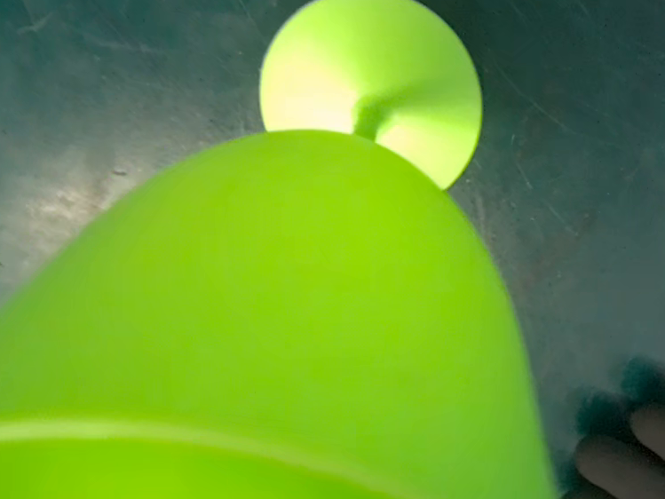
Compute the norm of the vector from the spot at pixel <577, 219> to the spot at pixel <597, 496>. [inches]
4.3
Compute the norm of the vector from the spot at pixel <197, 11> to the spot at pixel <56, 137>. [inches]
2.7
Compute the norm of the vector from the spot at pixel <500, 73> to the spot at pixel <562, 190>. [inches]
1.8
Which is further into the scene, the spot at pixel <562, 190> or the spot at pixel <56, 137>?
spot at pixel <56, 137>
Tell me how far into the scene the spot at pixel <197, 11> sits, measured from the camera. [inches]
8.4
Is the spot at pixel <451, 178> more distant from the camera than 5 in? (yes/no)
Yes.
